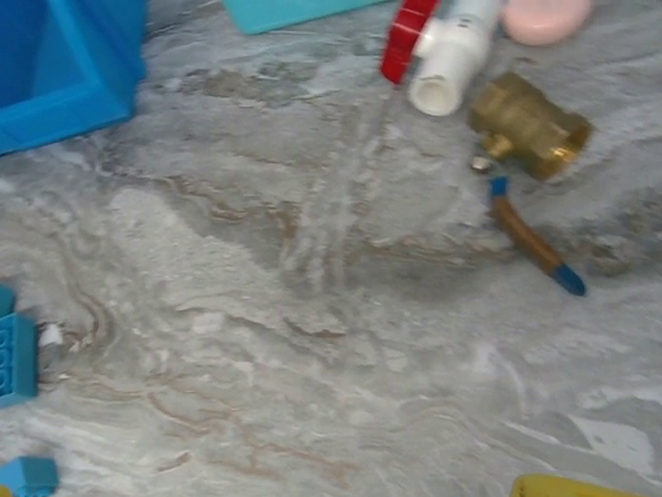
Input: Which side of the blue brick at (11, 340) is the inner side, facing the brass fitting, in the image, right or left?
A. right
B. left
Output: A
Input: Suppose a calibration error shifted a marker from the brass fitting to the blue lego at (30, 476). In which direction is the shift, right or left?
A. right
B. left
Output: B
